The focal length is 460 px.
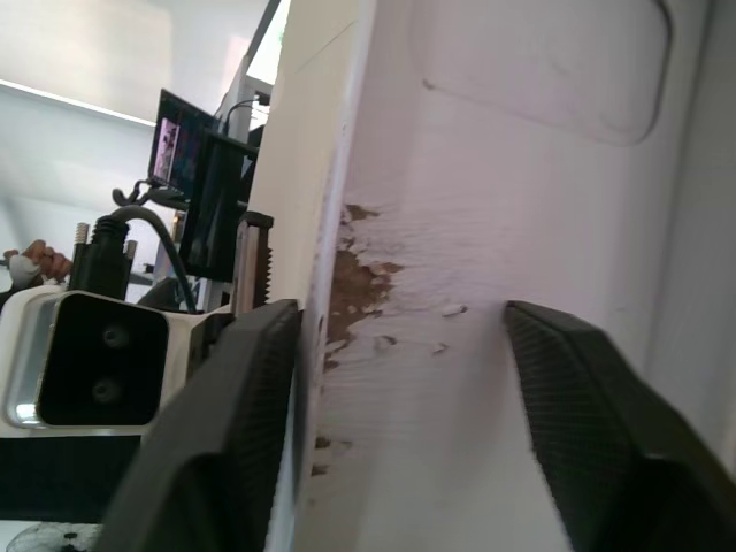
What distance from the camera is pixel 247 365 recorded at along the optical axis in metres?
0.07

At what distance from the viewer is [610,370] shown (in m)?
0.07

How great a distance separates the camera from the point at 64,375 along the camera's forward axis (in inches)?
5.51

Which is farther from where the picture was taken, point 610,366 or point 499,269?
point 499,269

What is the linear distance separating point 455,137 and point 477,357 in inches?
1.88

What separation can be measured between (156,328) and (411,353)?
0.12 m

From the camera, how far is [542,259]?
0.11 m

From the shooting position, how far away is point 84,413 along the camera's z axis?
0.15 metres

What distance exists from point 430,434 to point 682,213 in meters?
0.09

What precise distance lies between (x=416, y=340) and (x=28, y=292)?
0.13 m

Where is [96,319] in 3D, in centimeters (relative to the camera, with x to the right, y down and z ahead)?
(-9.1, 1.5, 15.3)

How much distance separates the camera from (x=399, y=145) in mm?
93

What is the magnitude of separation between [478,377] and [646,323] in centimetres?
4.9

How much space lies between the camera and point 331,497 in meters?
0.09

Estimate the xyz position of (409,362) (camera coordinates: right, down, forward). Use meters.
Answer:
(0.010, 0.018, 0.094)

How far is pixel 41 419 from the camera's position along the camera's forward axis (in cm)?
13.3

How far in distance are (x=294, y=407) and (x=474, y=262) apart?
4.9 centimetres

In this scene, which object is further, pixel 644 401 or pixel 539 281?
pixel 539 281

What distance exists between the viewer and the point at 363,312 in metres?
0.09

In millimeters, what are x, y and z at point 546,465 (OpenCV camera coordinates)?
(32, 33, 78)

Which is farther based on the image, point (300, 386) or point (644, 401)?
point (300, 386)
